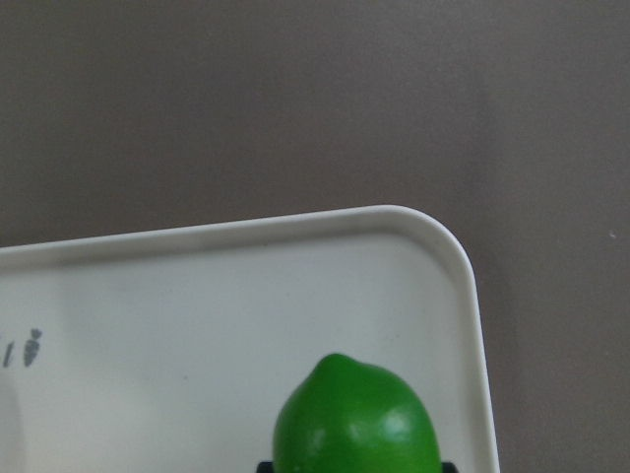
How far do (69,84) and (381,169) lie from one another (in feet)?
0.508

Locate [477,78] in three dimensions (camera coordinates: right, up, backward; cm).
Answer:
(7.1, 6.8, -19.9)

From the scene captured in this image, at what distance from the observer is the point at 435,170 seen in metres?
0.197

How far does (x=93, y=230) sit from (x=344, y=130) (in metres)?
0.124

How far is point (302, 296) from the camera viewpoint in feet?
0.647

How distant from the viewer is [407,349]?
0.191 meters

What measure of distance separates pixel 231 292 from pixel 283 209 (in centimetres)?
4.3

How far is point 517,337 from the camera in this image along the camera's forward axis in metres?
0.189

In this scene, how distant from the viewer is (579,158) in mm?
192

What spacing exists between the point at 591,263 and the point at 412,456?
119 millimetres

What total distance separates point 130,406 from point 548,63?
0.775 ft

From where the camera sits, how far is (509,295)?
0.190 meters

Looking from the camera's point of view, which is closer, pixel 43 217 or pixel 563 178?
pixel 563 178

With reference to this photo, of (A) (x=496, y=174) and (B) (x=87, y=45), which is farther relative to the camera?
(B) (x=87, y=45)

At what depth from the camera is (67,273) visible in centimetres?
20.9

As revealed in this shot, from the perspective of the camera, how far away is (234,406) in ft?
0.646

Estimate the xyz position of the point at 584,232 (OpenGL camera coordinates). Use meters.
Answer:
(0.112, 0.001, -0.189)

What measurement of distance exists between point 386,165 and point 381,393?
0.335 ft

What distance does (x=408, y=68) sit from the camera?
0.663 ft

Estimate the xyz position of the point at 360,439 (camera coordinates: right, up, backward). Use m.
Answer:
(0.012, -0.055, -0.122)
